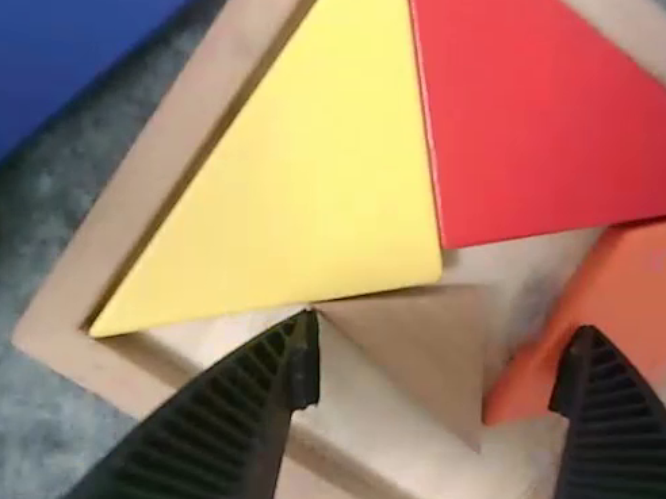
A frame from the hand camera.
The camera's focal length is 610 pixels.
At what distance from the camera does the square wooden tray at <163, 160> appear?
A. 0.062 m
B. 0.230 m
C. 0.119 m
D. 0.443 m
C

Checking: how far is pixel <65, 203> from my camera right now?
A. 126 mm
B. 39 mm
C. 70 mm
A

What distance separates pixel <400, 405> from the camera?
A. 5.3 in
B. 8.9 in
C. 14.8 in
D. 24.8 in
A

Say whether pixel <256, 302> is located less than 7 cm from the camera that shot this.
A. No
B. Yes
A

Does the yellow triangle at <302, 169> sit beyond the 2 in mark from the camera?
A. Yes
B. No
A

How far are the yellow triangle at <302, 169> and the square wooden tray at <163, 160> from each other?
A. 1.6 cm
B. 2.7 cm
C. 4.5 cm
B

